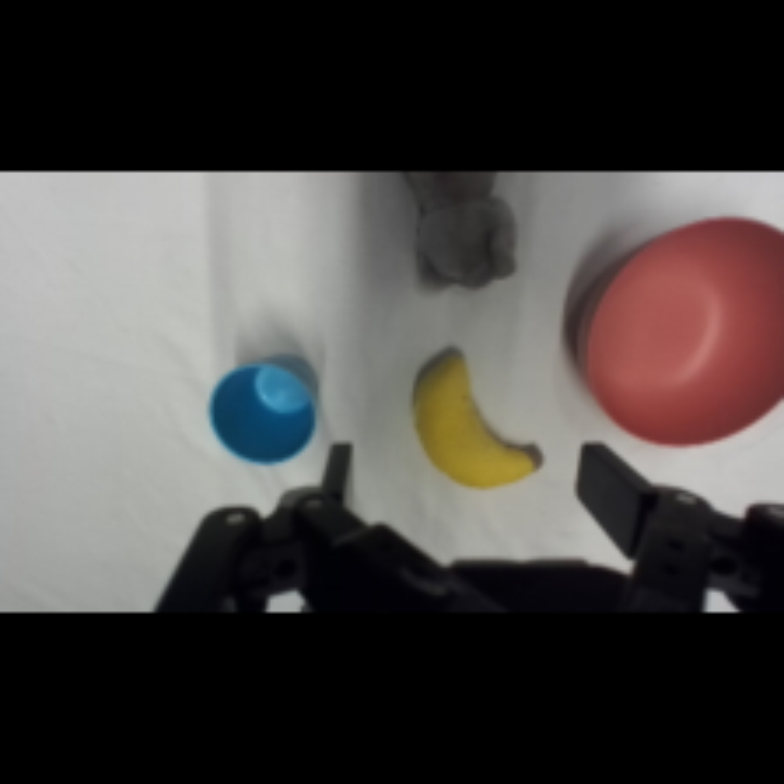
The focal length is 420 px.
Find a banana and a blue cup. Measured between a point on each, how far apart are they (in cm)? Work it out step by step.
Banana: at (453, 435), depth: about 35.8 cm
Blue cup: at (264, 414), depth: about 38.0 cm
Offset across the image: about 16.7 cm
Depth offset = 38.0 - 35.8 = 2.2 cm
Straight-line distance = sqrt(offset across the image^2 + depth offset^2) = sqrt(16.7^2 + 2.2^2) = 16.8 cm
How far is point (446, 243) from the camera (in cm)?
30.5
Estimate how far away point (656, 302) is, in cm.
36.4
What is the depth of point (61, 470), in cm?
40.6
